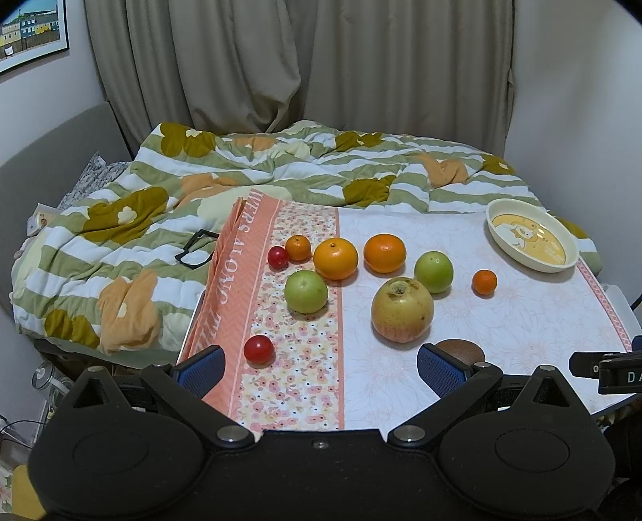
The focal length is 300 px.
the large yellow apple @ 401,309 z distance from camera = 30.0 centimetres
depth of the point at 129,107 = 116.4 centimetres
depth at the cream dish @ 531,241 = 45.3 centimetres
the point at 504,358 z distance from camera = 30.5 centimetres
the point at 155,132 distance from viewpoint = 97.5 centimetres
